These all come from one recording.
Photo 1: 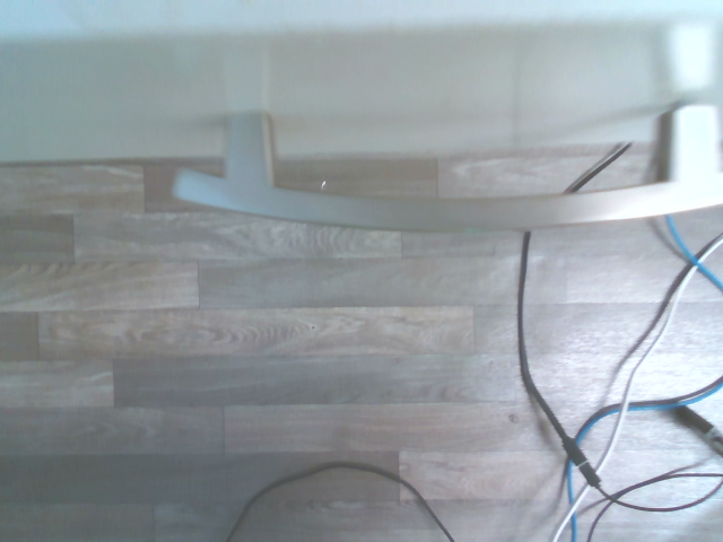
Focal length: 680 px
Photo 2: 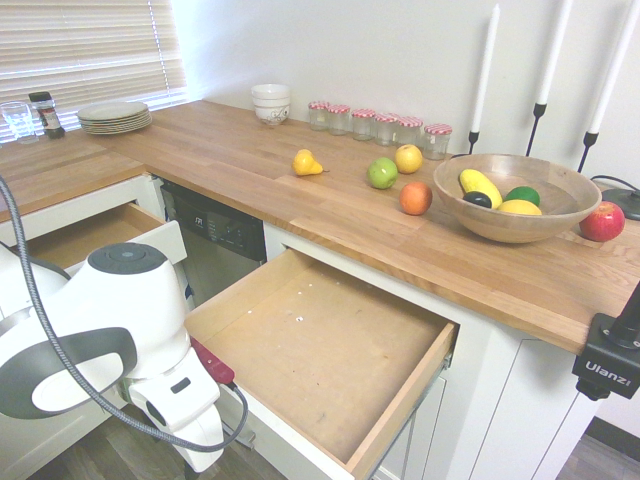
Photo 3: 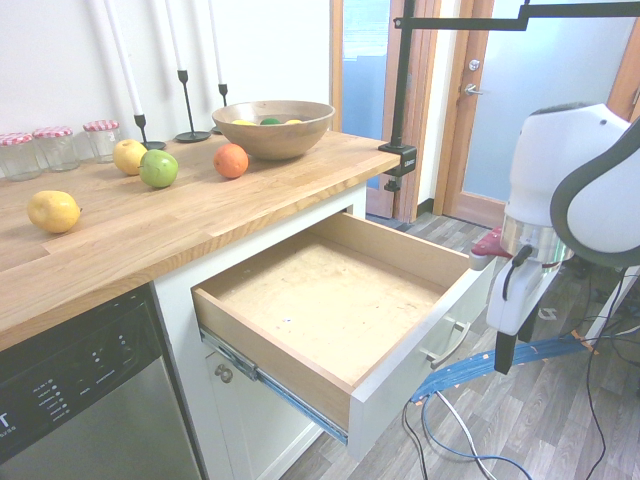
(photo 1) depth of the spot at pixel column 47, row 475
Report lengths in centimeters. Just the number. 94.1
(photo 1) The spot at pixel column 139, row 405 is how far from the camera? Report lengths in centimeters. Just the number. 93.3
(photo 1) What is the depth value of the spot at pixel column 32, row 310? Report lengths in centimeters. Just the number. 93.2
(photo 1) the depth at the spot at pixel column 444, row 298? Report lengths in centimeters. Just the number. 91.4
